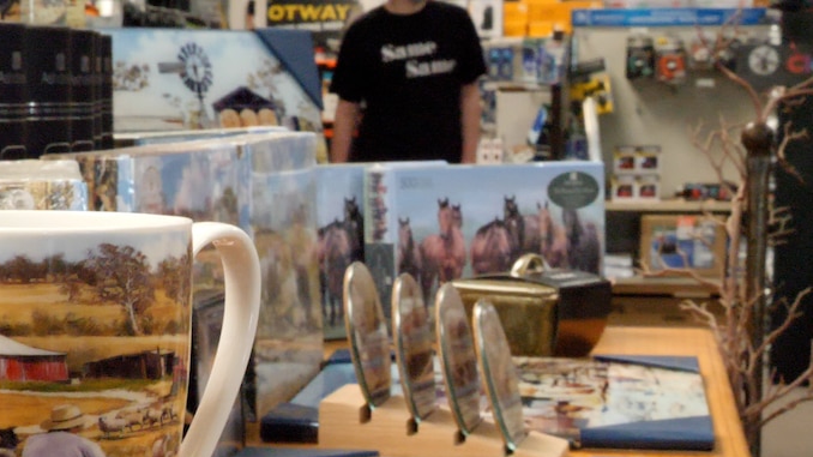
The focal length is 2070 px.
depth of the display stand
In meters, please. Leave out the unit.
1.19

